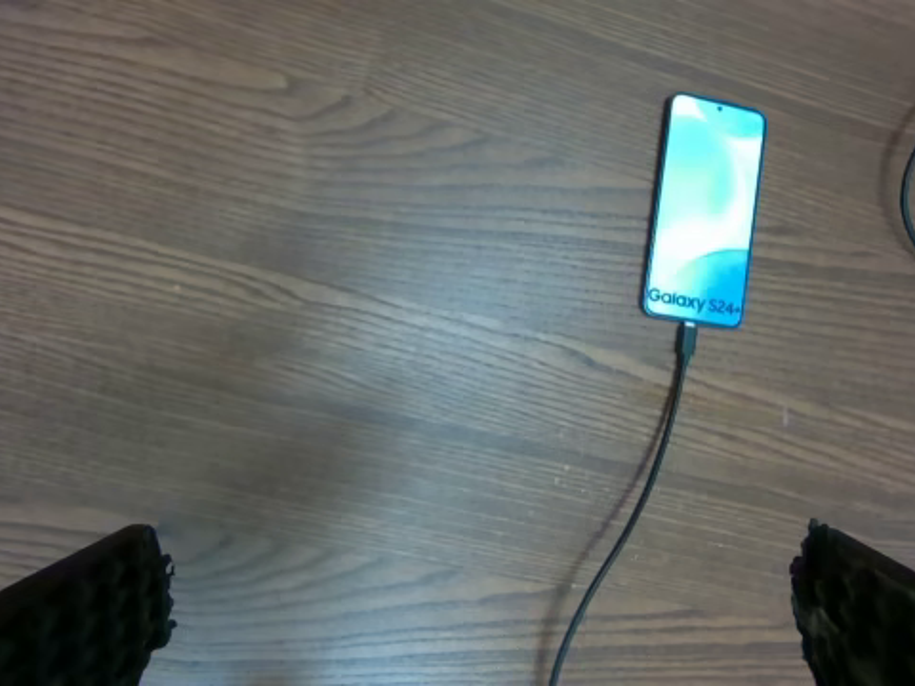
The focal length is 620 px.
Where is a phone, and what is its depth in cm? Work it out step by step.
Pixel: (702, 225)
Edge pixels: (691, 320), (718, 101)
Apparent span = √((718 − 691)² + (320 − 101)²) = 221 px
True span ≈ 15.6 cm
Distance from the camera = focal length × true span / apparent span = 620 × 15.6 / 221 = 43.8 cm
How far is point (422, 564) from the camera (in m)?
0.40
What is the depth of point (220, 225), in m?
0.38
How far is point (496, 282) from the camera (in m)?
0.41
